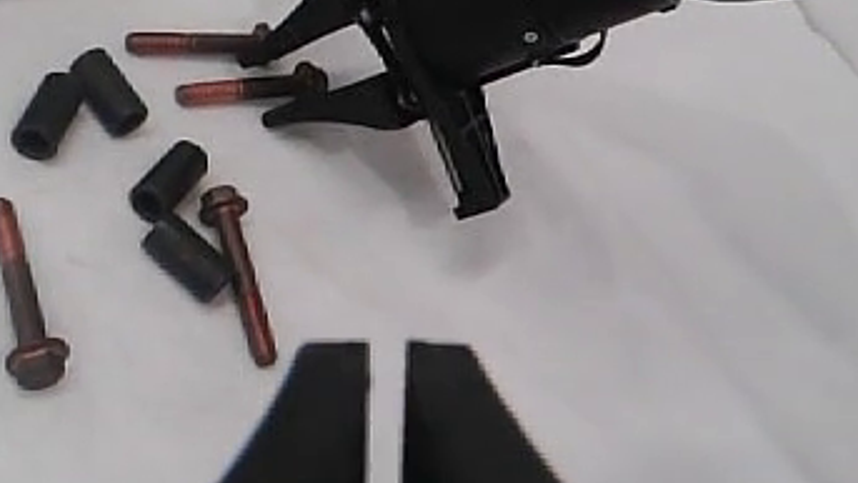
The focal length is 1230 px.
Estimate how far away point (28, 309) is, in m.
0.410
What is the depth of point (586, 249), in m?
0.593
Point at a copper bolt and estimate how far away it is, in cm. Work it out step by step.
Location: (223, 208)
Endpoints: (219, 186), (253, 358)
Size in the image = √((253 − 219)² + (358 − 186)²) = 175 px
Actual size ≈ 6.9 cm
Depth = focal length × actual size / size in the image = 1230 × 6.9 / 175 = 48.5 cm
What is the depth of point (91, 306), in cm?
43.5
